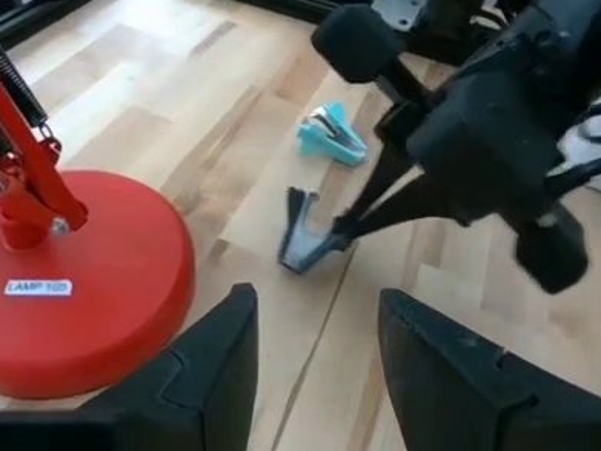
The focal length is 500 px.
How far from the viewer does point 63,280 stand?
0.261m

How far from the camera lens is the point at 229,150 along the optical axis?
1.285 ft

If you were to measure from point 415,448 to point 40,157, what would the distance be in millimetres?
207

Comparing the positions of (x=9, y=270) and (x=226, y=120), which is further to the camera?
(x=226, y=120)

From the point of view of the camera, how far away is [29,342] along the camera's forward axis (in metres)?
0.236

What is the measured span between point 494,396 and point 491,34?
0.548 m

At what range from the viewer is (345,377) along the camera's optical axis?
0.919ft

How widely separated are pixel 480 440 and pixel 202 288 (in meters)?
0.253

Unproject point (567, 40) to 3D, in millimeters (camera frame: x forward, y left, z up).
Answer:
(218, -115, 79)

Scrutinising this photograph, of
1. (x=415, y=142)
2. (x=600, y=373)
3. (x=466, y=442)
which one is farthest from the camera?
(x=600, y=373)

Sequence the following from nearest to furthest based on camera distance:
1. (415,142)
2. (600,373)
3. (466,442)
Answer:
(466,442) < (415,142) < (600,373)

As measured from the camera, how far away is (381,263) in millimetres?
339

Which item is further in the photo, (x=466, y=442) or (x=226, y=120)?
(x=226, y=120)

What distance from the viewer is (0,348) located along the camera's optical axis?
0.232 meters

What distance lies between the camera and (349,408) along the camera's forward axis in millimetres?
269

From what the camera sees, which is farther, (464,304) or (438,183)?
(464,304)

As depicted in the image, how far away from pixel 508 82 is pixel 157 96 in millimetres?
301

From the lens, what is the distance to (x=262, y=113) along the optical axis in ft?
1.411

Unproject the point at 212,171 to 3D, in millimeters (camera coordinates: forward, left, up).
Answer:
(373, 67, 41)

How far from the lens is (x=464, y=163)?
7.98 inches

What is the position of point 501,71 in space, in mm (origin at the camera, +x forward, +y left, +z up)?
(228, -90, 69)

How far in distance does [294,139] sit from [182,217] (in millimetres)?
124

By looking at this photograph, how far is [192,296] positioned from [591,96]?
0.229 meters
